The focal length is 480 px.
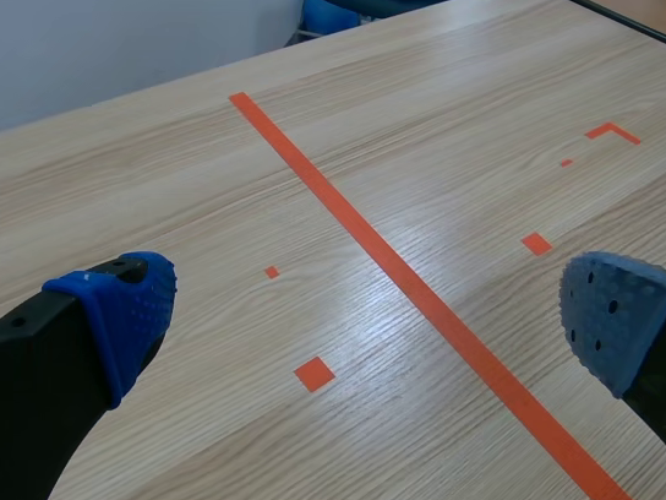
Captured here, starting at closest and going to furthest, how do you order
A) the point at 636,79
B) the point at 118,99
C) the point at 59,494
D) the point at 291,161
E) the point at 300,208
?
the point at 59,494, the point at 300,208, the point at 291,161, the point at 118,99, the point at 636,79

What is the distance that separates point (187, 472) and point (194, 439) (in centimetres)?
1.8

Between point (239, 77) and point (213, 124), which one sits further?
point (239, 77)

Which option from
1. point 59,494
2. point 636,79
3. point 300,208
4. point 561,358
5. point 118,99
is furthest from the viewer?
point 636,79

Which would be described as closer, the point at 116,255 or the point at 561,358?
the point at 561,358

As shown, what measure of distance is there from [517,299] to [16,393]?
0.327 metres

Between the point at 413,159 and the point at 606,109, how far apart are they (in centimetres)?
21.7

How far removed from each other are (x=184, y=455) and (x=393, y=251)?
19.9cm

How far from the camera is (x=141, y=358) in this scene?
10.0 centimetres

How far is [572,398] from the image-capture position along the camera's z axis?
30.0cm

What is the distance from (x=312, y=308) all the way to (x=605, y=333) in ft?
0.825

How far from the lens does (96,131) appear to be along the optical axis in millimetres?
442

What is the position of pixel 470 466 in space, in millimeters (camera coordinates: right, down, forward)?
(79, 125, 276)

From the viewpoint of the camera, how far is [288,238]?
37.3 cm

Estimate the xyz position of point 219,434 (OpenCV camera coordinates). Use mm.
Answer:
(-67, 109, 283)

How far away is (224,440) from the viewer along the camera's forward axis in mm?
280

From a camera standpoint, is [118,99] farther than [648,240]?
Yes

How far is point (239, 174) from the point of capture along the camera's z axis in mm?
412

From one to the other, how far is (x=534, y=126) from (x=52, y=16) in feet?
2.890

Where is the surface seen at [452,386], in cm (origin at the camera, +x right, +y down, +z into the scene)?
(7.6, 8.7, 30.4)

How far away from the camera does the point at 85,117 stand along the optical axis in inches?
17.88

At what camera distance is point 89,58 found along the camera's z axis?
97.4 cm

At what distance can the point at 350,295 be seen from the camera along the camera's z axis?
34.2cm
